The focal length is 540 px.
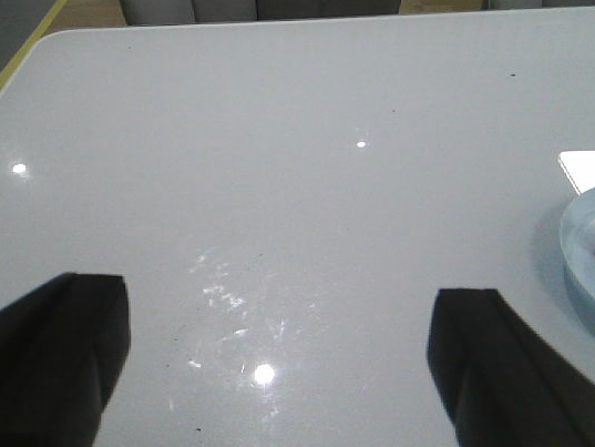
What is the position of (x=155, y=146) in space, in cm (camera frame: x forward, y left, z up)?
(57.6, 15.2, 8.2)

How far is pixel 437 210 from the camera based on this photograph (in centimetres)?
49.2

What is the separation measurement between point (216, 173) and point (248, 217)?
2.96 inches

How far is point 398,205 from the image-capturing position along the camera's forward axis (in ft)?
1.63

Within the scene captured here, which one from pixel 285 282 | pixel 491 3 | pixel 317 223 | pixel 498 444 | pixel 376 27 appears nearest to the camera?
pixel 498 444

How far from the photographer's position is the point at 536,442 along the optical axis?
7.3cm

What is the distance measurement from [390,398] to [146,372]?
6.62 inches

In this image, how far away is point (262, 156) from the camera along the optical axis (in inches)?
21.91

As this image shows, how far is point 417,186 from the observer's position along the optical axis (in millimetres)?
514

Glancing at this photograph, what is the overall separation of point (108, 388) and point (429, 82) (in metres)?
0.61

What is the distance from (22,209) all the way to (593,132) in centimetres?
57.1

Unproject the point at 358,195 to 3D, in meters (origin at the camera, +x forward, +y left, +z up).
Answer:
(0.509, -0.057, 0.026)

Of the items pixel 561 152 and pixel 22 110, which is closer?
pixel 561 152

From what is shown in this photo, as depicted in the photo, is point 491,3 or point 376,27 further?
point 491,3

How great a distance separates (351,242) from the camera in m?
0.47

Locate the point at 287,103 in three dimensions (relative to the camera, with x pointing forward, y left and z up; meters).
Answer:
(0.626, 0.012, 0.139)

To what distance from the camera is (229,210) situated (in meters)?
0.50

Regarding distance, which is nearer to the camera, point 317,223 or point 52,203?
point 317,223

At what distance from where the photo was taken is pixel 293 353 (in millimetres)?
393

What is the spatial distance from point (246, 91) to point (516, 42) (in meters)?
0.36

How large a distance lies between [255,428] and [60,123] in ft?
1.41

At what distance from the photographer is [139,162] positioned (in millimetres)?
556

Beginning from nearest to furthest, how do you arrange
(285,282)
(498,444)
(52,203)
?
1. (498,444)
2. (285,282)
3. (52,203)
